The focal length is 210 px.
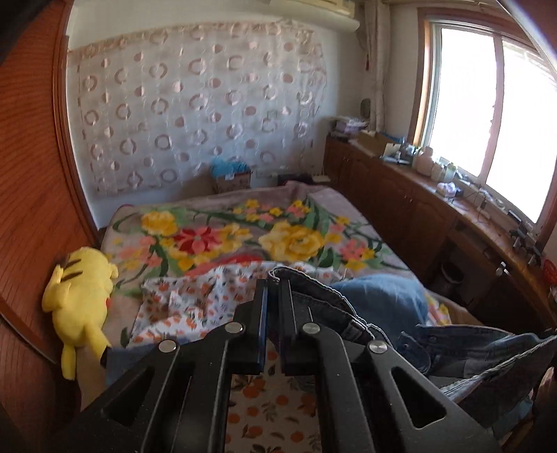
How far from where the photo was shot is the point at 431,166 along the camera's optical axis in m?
1.20

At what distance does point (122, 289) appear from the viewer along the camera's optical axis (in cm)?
56.9

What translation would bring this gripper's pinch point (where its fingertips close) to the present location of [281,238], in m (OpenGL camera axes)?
(0.035, 0.019, -0.826)

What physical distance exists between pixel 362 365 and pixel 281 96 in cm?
189.1

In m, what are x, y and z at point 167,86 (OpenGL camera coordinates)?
(-0.783, 1.096, -1.179)

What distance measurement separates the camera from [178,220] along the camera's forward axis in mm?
979

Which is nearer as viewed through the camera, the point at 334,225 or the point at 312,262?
the point at 312,262

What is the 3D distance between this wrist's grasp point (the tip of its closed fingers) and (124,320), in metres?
0.60

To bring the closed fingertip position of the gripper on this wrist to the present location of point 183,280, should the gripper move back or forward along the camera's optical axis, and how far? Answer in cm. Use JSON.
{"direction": "forward", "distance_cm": 54.4}

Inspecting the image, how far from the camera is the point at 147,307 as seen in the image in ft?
1.80

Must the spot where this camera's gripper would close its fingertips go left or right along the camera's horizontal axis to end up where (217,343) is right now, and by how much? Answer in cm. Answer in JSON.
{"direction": "left", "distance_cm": 2.0}

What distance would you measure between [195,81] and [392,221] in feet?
5.95

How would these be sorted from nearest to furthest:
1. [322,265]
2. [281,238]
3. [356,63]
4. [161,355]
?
[161,355] < [322,265] < [281,238] < [356,63]

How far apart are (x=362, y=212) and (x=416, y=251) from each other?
59.9cm

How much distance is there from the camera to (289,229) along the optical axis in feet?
3.31

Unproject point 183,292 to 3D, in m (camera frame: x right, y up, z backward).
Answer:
(-0.284, -0.184, -0.622)

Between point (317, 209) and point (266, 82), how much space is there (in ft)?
3.79

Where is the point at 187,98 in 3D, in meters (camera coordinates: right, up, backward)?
(-0.650, 1.032, -1.299)

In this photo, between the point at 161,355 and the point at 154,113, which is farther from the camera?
the point at 154,113

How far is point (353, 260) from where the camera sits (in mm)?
868

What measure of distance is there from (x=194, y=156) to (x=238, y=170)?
1.287 ft

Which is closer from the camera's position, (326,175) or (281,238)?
(281,238)

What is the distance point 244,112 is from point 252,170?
53.0 centimetres

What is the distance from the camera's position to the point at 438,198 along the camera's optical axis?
101.8 cm

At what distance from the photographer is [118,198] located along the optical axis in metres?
1.51

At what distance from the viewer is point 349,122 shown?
5.270 ft

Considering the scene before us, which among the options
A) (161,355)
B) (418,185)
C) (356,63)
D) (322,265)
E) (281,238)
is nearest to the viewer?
(161,355)
